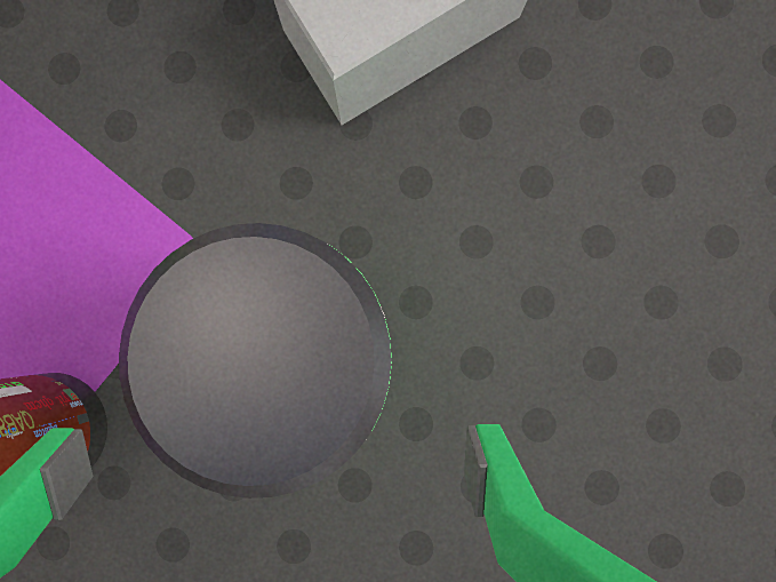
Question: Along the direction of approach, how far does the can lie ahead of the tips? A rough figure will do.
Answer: 1 cm

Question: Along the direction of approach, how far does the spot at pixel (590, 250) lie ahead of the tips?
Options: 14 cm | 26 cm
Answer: 14 cm

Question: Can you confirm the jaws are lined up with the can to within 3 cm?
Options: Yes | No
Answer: Yes

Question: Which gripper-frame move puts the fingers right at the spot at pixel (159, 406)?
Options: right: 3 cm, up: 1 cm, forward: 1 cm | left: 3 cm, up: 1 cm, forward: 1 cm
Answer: left: 3 cm, up: 1 cm, forward: 1 cm

